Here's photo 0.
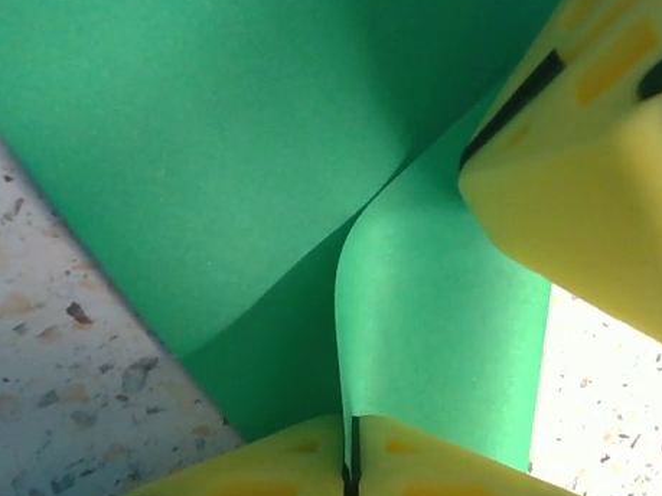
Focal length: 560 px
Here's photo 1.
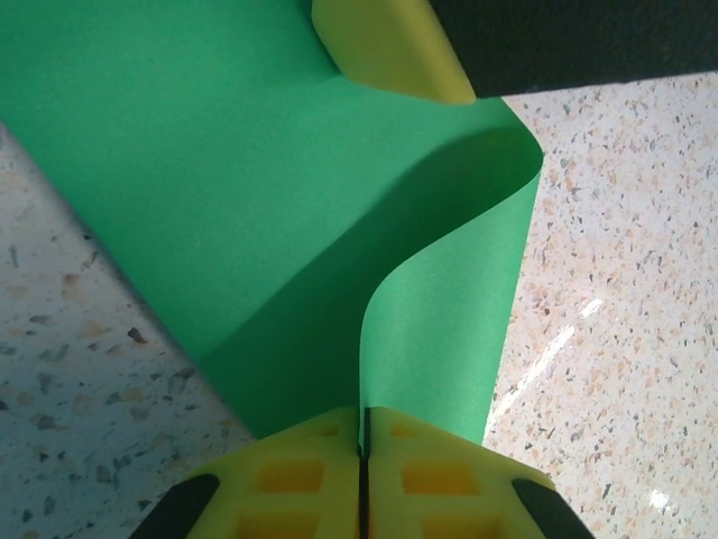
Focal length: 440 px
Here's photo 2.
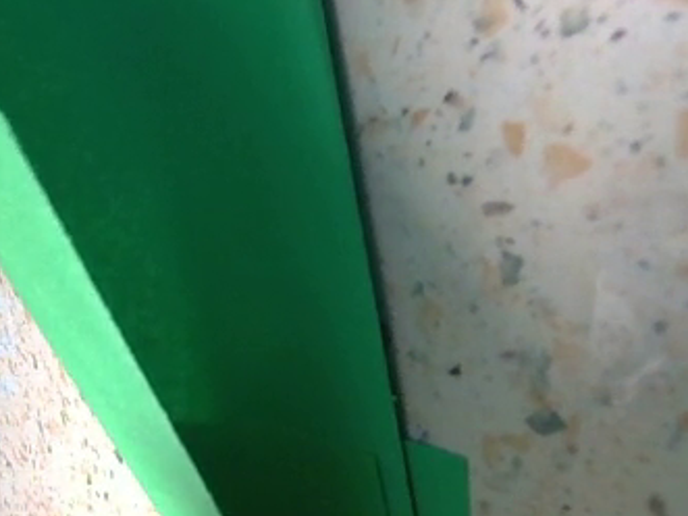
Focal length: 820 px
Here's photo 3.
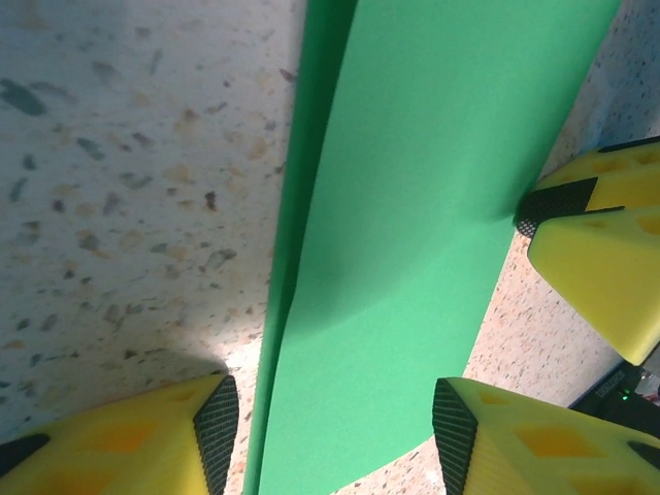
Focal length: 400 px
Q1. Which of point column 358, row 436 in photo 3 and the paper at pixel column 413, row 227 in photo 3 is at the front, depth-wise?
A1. The paper at pixel column 413, row 227 in photo 3 sits closer.

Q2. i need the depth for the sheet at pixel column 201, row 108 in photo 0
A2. Estimated at 8.1 cm.

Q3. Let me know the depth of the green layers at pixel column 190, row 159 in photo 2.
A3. 7.5 cm.

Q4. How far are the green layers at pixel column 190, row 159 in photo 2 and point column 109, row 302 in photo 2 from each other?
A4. Just about 1.5 cm.

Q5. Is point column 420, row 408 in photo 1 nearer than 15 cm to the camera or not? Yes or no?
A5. yes

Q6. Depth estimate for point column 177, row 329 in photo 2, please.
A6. 7.7 cm, roughly.

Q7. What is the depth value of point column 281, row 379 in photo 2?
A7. Its depth is about 7.8 cm.

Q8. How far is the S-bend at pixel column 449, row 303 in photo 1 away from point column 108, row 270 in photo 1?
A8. They're about 7.0 cm apart.

